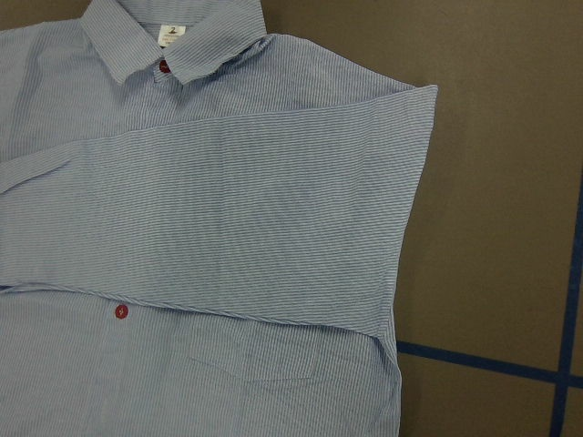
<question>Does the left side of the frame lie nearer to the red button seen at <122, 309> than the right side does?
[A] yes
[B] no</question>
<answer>[A] yes</answer>
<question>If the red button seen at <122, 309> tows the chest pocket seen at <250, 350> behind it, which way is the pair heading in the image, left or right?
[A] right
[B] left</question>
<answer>[B] left</answer>
